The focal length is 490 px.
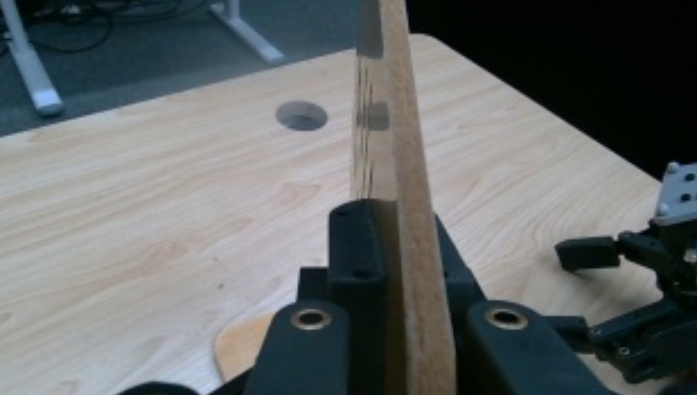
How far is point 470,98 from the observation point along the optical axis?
54.1 centimetres

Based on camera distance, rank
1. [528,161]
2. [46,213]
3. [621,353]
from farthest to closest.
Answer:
[528,161] > [46,213] > [621,353]

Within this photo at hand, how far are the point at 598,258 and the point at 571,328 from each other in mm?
86

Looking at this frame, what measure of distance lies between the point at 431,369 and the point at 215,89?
455 millimetres

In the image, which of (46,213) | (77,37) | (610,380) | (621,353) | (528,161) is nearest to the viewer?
(621,353)

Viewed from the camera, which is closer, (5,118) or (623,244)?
(623,244)

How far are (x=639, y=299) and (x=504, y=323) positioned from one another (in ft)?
1.177

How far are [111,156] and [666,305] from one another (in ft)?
1.302

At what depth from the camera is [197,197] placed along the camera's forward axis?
37.1cm

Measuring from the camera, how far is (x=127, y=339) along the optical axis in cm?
28.1

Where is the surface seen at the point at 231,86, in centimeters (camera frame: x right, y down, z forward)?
(-11.6, -10.9, 48.3)

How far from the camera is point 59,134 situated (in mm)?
396

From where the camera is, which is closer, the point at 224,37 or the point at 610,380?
the point at 610,380

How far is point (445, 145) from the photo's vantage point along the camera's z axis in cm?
47.0

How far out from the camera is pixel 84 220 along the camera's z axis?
1.109ft

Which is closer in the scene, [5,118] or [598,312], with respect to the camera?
[598,312]

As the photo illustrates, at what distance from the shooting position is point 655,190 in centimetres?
47.3

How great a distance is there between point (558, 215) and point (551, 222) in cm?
1.3

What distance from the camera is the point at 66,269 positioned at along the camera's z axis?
12.07 inches

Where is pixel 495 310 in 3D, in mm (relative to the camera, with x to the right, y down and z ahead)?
(23, 17, 76)

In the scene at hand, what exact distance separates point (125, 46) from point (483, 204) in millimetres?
1606

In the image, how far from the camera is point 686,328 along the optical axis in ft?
0.845

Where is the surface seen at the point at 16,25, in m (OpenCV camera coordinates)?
(-0.988, -0.511, 1.429)
